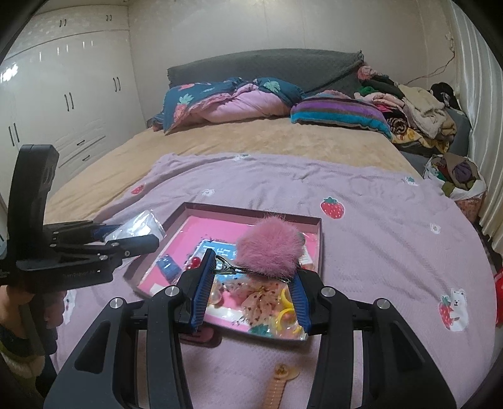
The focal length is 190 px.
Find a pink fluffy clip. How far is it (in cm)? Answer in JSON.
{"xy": [271, 249], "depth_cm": 10.3}
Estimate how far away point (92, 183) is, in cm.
74.8
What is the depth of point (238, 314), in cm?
24.9
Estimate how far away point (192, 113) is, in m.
1.154
